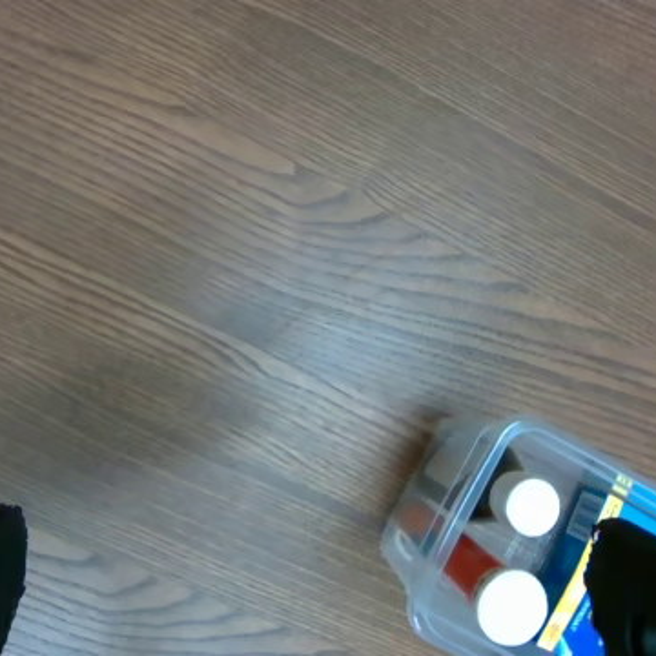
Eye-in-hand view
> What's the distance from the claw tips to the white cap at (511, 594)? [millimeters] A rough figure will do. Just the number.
220
